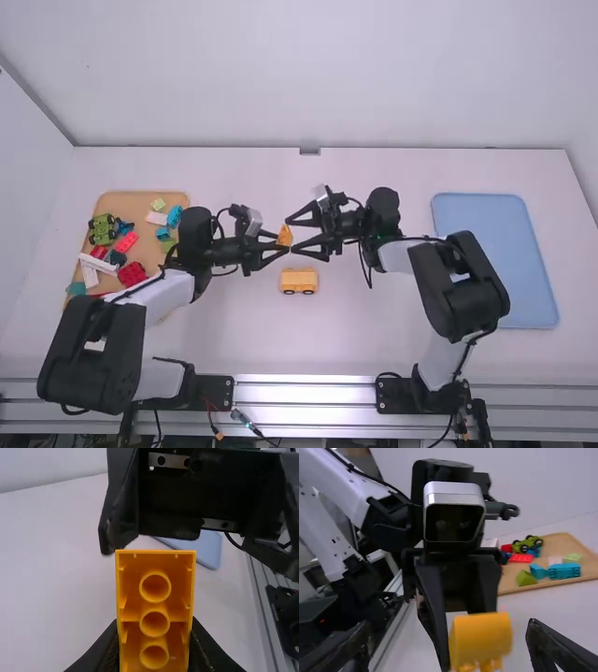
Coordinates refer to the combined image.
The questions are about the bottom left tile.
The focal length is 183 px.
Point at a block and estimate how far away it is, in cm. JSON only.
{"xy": [155, 607], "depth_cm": 7.6}
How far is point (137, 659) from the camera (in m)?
0.08
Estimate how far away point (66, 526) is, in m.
0.42
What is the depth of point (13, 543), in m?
0.33
